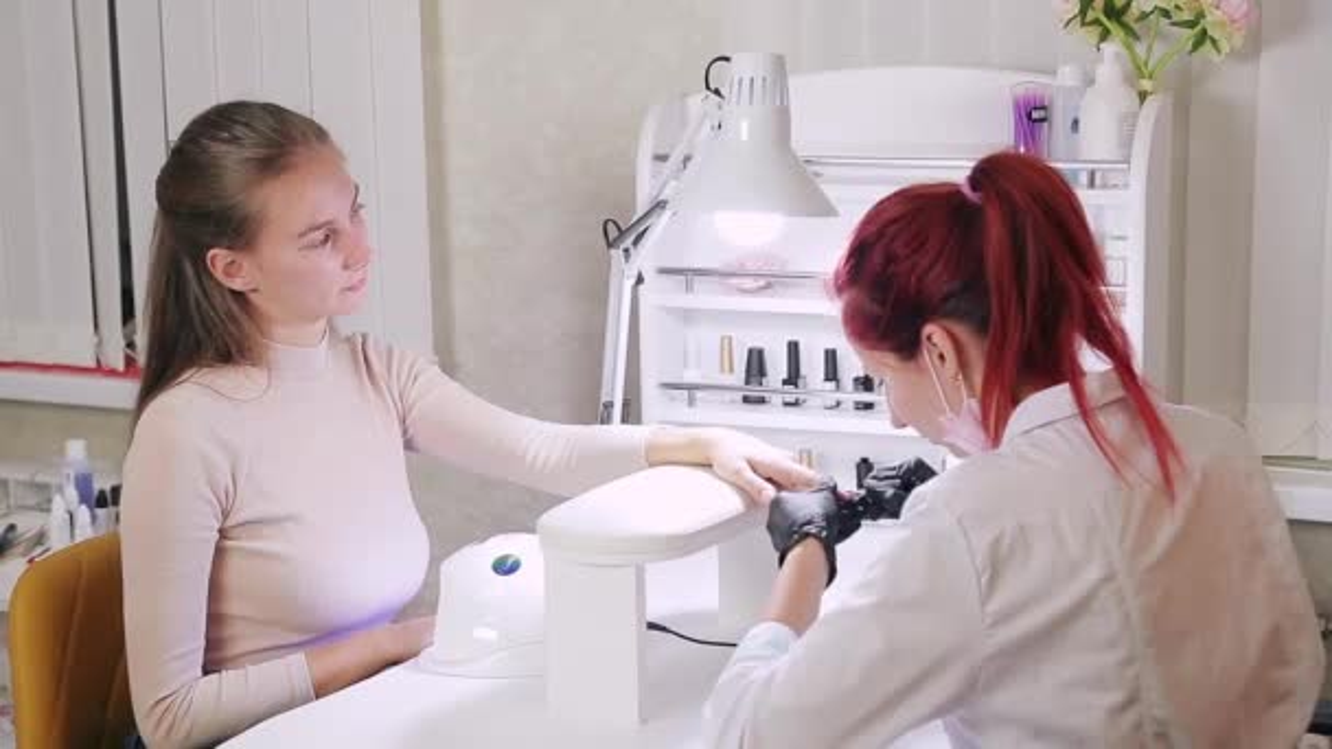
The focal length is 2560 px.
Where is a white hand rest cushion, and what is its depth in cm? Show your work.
Location: (647, 517)
Edge pixels: (537, 533), (756, 506)
Apparent size = √((756 − 537)² + (533 − 506)²) = 221 px
True size ≈ 25.1 cm
Distance from the camera = focal length × true size ÷ apparent size = 2560 × 25.1 ÷ 221 = 290.8 cm
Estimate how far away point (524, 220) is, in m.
4.11
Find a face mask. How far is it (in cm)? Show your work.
Location: (962, 421)
Edge pixels: (925, 358), (980, 452)
Apparent size = √((980 − 925)² + (452 − 358)²) = 109 px
True size ≈ 11.1 cm
Distance from the camera = focal length × true size ÷ apparent size = 2560 × 11.1 ÷ 109 = 260.7 cm
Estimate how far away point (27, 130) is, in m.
4.47
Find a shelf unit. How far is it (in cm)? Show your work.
Location: (809, 252)
Edge pixels: (638, 344), (1168, 147)
Apparent size = √((1168 − 638)² + (344 − 147)²) = 565 px
True size ≈ 81.9 cm
Distance from the camera = focal length × true size ÷ apparent size = 2560 × 81.9 ÷ 565 = 371.1 cm
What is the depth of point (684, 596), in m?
3.30
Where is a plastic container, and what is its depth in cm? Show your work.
Location: (1107, 112)
Edge pixels: (1103, 160), (1116, 47)
Apparent size = √((1116 − 1103)² + (160 − 47)²) = 114 px
True size ≈ 15.4 cm
Distance from the camera = focal length × true size ÷ apparent size = 2560 × 15.4 ÷ 114 = 345.8 cm
